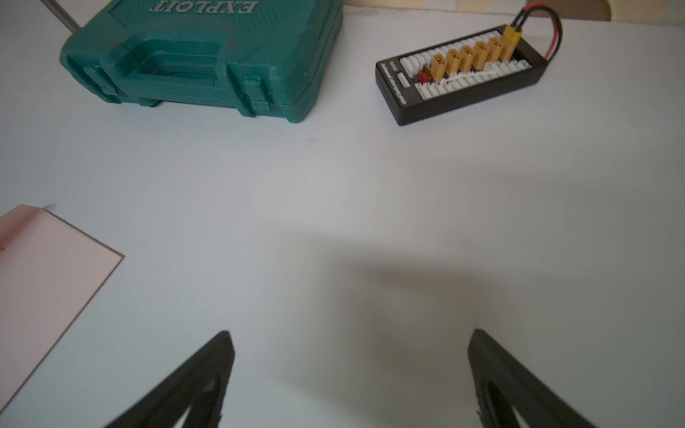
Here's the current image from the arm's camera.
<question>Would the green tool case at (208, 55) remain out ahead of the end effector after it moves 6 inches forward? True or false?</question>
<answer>True</answer>
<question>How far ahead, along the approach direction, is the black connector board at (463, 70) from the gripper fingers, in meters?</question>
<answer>About 0.182 meters</answer>
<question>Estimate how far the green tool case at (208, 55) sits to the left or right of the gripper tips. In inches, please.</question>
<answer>Left 5.1 inches</answer>
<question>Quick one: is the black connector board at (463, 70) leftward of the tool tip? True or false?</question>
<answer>False</answer>
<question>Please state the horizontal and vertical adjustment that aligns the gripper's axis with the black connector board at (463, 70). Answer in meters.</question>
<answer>Right 0.103 meters, up 0.096 meters</answer>
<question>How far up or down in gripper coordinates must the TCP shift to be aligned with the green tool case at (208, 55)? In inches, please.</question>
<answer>Up 4.3 inches</answer>
